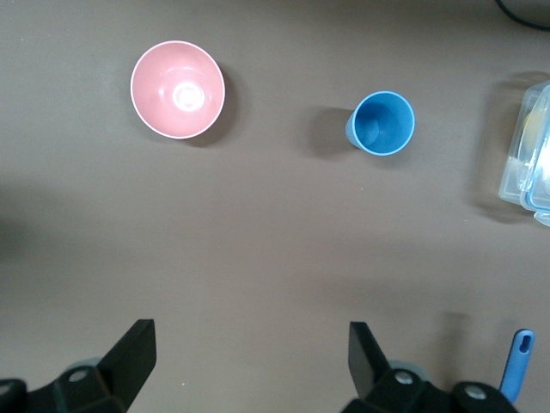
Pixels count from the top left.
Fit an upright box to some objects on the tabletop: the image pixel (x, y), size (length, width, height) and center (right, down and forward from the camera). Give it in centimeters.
- pink bowl: [178, 89], [13.2, 13.1, 4.8], [-14.3, -17.3, 50.6] cm
- blue cup: [383, 122], [8.7, 8.0, 9.8], [14.7, -12.2, 49.3] cm

